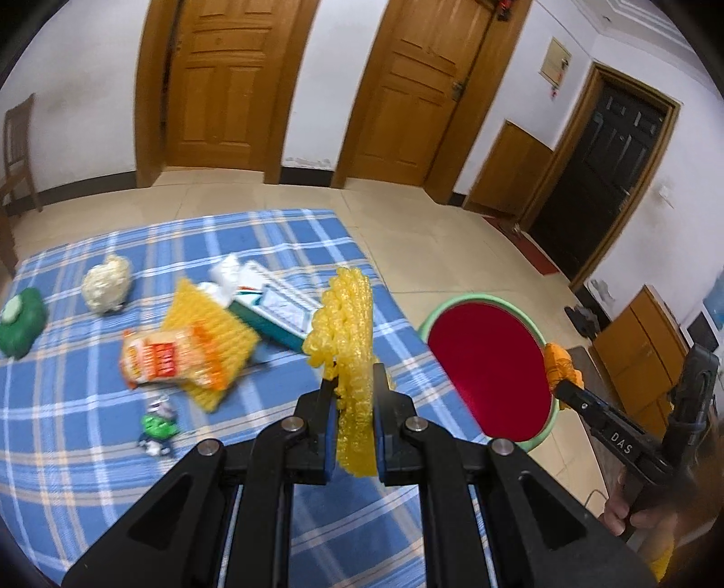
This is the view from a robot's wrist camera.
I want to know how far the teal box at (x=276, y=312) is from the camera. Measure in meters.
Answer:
approximately 0.22m
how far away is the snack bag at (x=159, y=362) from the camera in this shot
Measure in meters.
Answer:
approximately 0.16m
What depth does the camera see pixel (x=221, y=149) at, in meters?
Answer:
approximately 1.54m
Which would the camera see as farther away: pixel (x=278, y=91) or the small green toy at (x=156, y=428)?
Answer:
pixel (x=278, y=91)
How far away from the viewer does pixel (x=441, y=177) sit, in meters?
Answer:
approximately 2.05m
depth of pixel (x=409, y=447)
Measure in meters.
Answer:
approximately 0.07m
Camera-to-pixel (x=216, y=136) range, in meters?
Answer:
approximately 1.48m
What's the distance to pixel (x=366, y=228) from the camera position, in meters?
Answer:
approximately 1.52m
